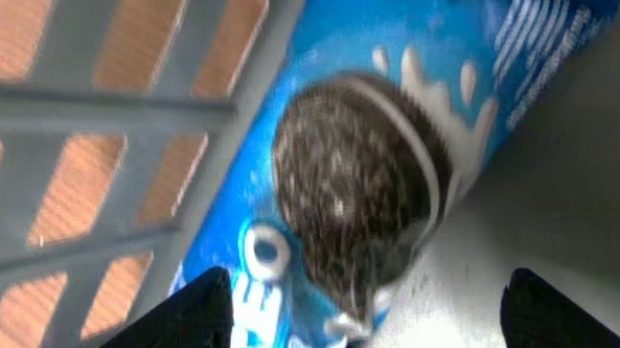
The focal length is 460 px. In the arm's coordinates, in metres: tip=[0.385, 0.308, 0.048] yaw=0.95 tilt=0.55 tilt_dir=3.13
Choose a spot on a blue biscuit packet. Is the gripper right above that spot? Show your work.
Blue biscuit packet: pixel (453, 10)
Spot straight below the gripper: (362, 289)
Gap right in the image ≈ 0.019 m
Gap up in the image ≈ 0.058 m
Image right, in the arm's axes = (cos(yaw), sin(yaw)) = (cos(0.95), sin(0.95)) = (0.582, 0.813)
Image up, in the arm's axes = (-sin(yaw), cos(yaw)) = (-0.813, 0.582)
Move = gap right * image right + gap up * image up = 0.019 * (0.582, 0.813) + 0.058 * (-0.813, 0.582) = (-0.036, 0.049) m
New position = tip + move = (0.385, 0.308) + (-0.036, 0.049) = (0.349, 0.357) m
Length of the move = sqrt((-0.036)^2 + 0.049^2) = 0.061 m
Lined up (within 0.02 m)? 0.061 >= 0.02, so no
